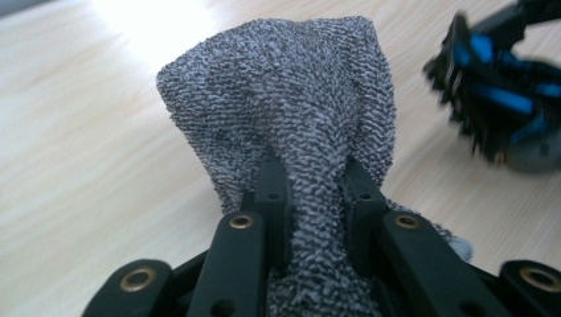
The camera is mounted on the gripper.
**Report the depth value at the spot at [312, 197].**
around 83 mm

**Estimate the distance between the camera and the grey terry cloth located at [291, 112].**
around 91 mm

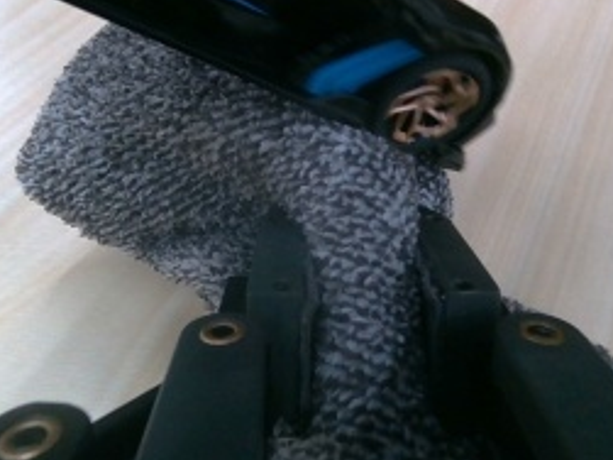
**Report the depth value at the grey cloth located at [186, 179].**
around 100 mm

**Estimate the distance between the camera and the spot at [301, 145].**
around 90 mm

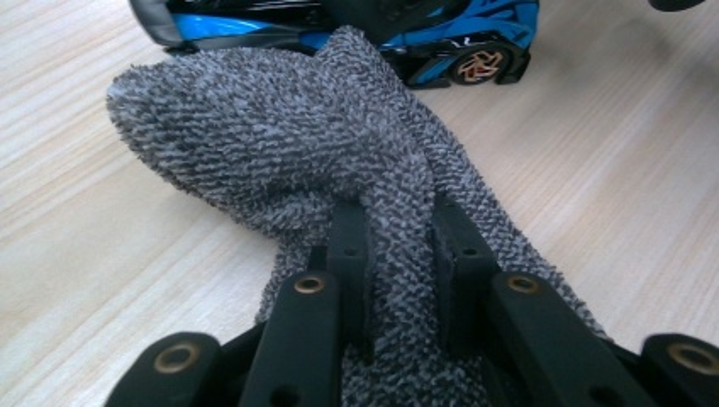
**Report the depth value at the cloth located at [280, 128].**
around 76 mm

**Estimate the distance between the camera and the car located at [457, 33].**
around 134 mm

